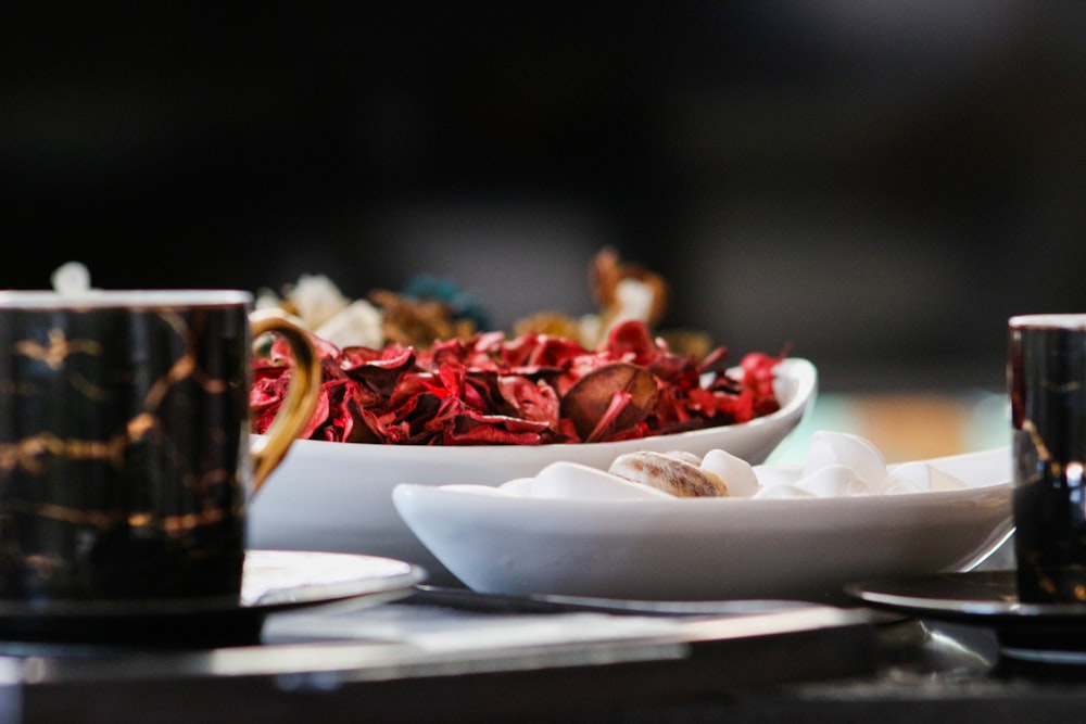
1. The gold mug handle at [294, 395] is it farther from camera than the white dried flower at [355, 327]?
[A] No [B] Yes
[A]
2. Let me know the depth of the tan seashell at [668, 474].
[A] 148 centimeters [B] 91 centimeters [C] 34 centimeters [D] 56 centimeters
[D]
3. Please report the distance between the lens and the white ceramic bowl at [715, 540].
[A] 111 centimeters [B] 25 centimeters [C] 53 centimeters
[C]
4. What's the depth to the point at [238, 324]?
[A] 51 centimeters [B] 104 centimeters [C] 211 centimeters [D] 25 centimeters
[A]
5. Tell me how far into the scene the point at [802, 561] sits, measured from the camera.
[A] 54 centimeters [B] 29 centimeters
[A]
